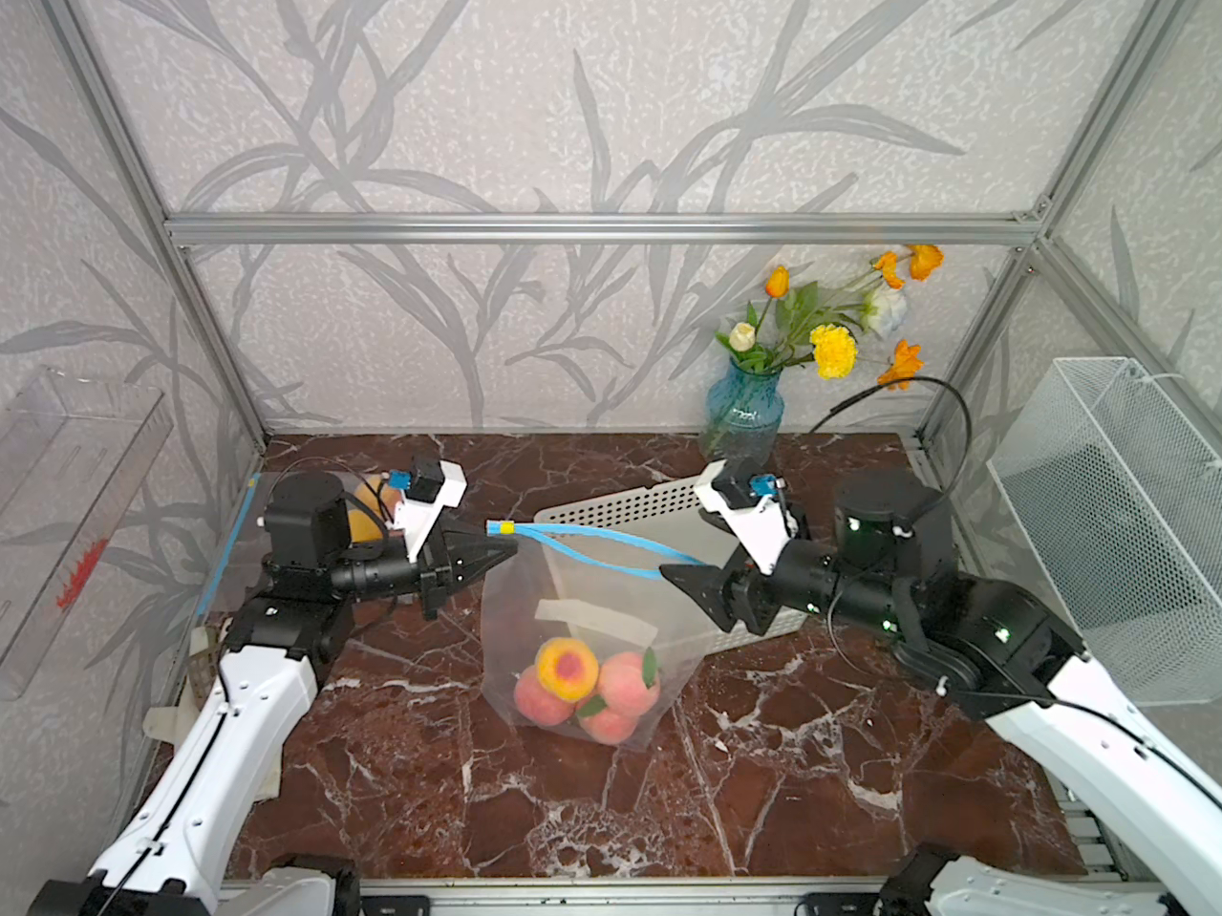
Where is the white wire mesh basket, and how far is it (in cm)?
(1199, 607), 60.9 cm
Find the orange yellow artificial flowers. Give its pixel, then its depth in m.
(820, 330), 0.946 m
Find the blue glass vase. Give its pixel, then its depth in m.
(741, 415), 1.102 m
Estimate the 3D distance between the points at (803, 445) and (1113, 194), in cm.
52.4
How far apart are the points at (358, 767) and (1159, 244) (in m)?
1.125
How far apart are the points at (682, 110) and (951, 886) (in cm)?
88.4
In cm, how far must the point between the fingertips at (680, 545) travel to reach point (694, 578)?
7.3
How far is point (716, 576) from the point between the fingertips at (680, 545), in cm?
9.0
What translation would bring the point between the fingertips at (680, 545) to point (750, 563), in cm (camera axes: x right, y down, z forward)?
3.9, 0.7, -9.3
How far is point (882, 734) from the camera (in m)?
0.894
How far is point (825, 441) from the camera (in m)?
1.226
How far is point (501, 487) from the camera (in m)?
1.167
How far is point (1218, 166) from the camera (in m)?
0.731
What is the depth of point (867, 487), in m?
0.485
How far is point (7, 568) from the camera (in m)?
0.726
